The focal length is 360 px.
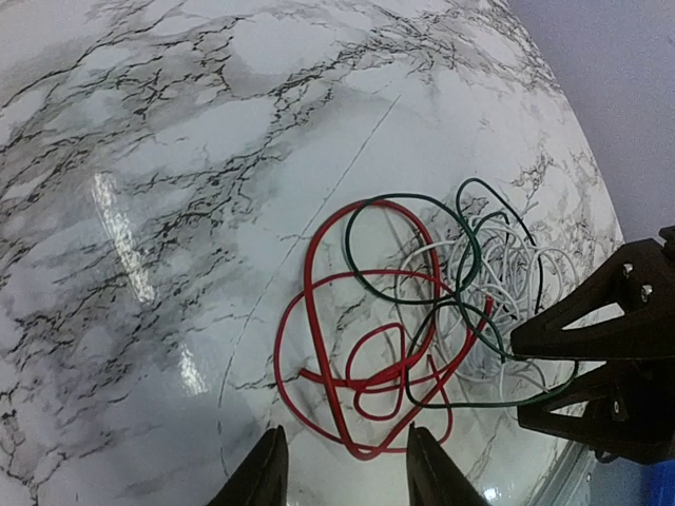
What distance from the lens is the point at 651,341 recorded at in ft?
0.310

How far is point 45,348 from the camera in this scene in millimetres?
89

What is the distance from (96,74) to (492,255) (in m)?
0.230

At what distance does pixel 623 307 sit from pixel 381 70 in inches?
7.25

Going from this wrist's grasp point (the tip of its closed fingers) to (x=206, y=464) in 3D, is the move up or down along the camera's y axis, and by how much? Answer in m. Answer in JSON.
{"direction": "down", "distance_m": 0.021}

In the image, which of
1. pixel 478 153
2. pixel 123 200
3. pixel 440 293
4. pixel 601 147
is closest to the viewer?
pixel 123 200

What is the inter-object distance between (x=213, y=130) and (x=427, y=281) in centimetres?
12.3

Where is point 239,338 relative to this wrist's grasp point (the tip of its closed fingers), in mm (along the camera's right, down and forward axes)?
(-39, -24, 32)

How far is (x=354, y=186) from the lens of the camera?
0.164 metres

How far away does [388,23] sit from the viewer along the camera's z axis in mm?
206

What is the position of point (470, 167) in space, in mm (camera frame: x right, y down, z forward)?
(81, -60, 214)

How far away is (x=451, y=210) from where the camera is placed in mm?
195

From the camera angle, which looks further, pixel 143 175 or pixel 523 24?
pixel 523 24

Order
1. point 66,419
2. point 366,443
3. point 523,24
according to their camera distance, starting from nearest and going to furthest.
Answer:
1. point 66,419
2. point 366,443
3. point 523,24

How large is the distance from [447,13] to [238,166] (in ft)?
0.833

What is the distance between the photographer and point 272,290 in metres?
0.135

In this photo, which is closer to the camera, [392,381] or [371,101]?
[392,381]

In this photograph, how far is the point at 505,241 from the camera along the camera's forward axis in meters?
0.218

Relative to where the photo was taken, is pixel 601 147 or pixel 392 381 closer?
pixel 392 381

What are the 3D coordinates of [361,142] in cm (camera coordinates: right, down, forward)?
(0.9, -5.9, 17.1)

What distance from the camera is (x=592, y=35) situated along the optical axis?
0.335 meters

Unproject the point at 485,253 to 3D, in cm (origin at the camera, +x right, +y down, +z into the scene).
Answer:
(8.6, -0.4, 20.4)

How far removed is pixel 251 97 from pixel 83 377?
5.22 inches

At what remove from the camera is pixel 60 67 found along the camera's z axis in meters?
0.102

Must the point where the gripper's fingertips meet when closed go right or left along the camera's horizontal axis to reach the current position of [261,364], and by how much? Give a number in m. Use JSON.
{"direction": "left", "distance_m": 0.032}

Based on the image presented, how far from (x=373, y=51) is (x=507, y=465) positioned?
274 millimetres

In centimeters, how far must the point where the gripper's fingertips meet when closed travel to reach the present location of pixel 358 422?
5.2
